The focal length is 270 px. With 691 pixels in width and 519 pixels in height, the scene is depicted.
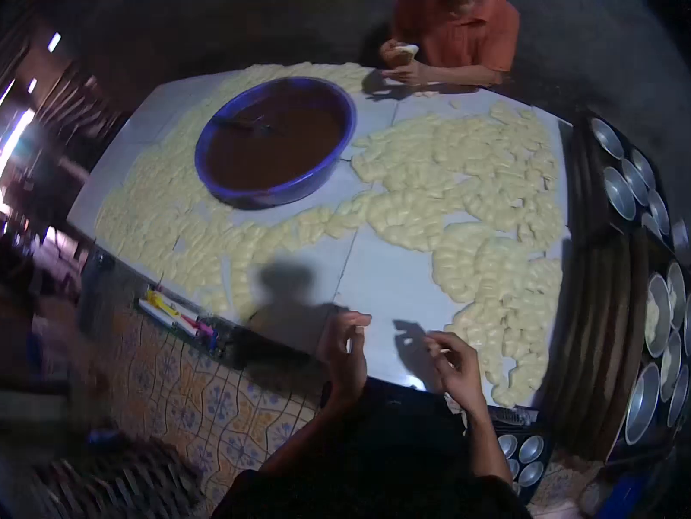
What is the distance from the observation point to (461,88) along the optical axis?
0.713 m

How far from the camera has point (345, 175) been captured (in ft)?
2.178

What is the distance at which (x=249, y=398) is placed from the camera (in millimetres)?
1331

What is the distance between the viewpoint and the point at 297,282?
595 millimetres

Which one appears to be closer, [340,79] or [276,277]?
[276,277]

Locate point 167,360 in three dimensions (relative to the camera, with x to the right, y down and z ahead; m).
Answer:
(-1.217, 0.696, 1.427)

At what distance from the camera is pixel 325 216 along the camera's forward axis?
629 millimetres

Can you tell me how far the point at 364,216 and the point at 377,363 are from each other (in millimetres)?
334

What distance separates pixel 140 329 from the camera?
149.1 cm

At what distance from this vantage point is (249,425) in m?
1.260

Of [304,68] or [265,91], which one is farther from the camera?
[304,68]

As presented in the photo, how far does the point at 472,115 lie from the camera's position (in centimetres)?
68.3

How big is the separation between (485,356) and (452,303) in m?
0.144

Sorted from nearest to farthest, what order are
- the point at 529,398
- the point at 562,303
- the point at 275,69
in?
1. the point at 529,398
2. the point at 562,303
3. the point at 275,69

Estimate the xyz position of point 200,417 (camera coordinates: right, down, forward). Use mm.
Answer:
(-902, 1004, 1270)

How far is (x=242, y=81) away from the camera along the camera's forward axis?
0.889 meters

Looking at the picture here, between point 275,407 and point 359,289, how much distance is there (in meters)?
1.148

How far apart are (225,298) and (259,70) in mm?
1004

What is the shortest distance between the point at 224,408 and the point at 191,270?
1.165 metres

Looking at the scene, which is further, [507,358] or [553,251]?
[553,251]

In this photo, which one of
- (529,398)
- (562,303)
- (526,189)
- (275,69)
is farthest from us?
(275,69)

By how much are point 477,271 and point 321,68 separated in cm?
90.2

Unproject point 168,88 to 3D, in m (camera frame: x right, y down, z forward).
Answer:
(-0.974, -0.972, 1.005)
